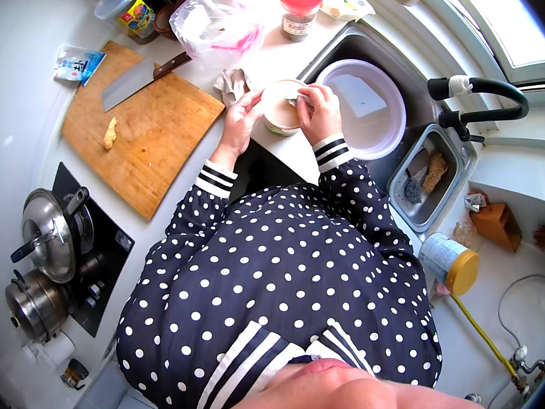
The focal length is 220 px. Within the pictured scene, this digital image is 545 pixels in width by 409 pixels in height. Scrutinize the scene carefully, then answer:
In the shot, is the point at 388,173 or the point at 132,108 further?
the point at 388,173

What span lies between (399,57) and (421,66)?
74 mm

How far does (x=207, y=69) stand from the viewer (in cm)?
43.6

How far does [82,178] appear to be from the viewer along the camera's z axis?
518 mm

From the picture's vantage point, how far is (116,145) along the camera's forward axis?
1.515 ft

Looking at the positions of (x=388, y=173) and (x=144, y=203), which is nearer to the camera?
(x=144, y=203)

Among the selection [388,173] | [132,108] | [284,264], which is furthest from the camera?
[388,173]

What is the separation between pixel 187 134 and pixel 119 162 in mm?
216

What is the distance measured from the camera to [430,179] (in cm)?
61.2

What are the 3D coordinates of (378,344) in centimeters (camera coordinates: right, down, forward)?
(10.8, 13.5, 16.5)

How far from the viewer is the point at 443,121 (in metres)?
0.502

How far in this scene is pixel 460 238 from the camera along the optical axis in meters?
0.518

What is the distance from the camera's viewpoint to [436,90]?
0.974ft

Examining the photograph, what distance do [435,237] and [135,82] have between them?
967 mm

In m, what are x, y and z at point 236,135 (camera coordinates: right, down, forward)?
(-0.059, -0.116, 0.352)

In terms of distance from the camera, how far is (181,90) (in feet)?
1.448

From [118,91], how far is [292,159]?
0.511 metres

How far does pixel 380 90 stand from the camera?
62.6 cm

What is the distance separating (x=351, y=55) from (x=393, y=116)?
0.312m

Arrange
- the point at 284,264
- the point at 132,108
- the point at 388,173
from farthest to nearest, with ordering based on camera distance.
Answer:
the point at 388,173
the point at 132,108
the point at 284,264

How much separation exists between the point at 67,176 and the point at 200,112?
0.575 metres

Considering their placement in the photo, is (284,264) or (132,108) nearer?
(284,264)

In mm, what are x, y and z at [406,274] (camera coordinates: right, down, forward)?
(195, 98, 261)
